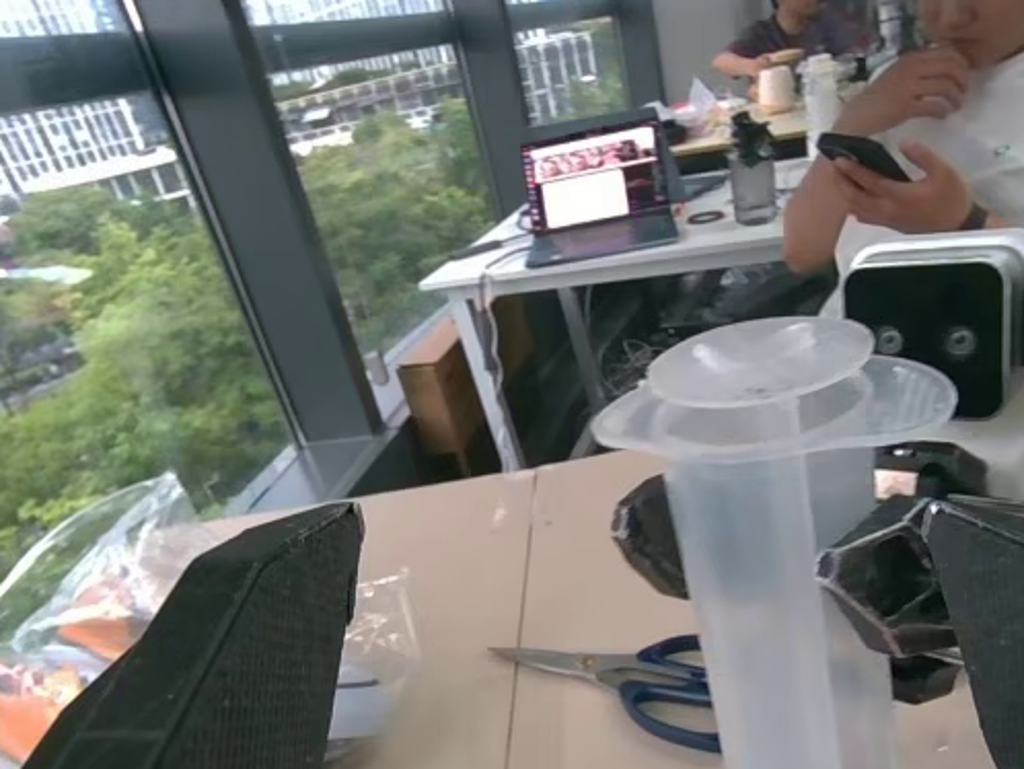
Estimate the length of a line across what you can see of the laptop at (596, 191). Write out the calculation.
Actual size: about 28.2 cm
Opposite edges: (528, 202), (668, 181)
Size in pixels = sqrt((668 - 528)^2 + (202 - 181)^2) = 142 px
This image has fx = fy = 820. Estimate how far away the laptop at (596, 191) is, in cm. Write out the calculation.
Depth = focal length * actual size / size in pixels = 820 * 28.2 / 142 = 162.8 cm
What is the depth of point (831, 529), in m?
0.149
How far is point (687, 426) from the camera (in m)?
0.148
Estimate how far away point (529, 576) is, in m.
0.547
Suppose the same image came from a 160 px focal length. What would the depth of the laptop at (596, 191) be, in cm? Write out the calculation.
Depth = focal length * actual size / size in pixels = 160 * 28.2 / 142 = 31.8 cm
